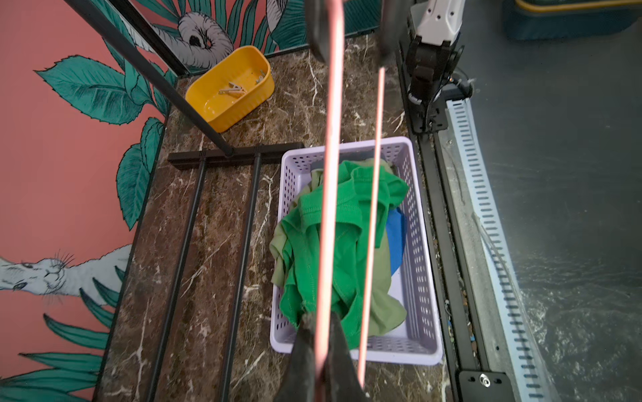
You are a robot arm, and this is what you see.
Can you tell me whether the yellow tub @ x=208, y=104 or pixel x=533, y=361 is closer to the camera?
Pixel x=533, y=361.

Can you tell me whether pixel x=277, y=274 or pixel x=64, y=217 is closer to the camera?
Pixel x=277, y=274.

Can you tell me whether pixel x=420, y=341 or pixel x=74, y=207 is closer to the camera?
Pixel x=420, y=341.

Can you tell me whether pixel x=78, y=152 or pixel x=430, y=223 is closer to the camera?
Pixel x=430, y=223.

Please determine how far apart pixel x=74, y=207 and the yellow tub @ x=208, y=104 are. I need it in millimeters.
Approximately 402 millimeters.

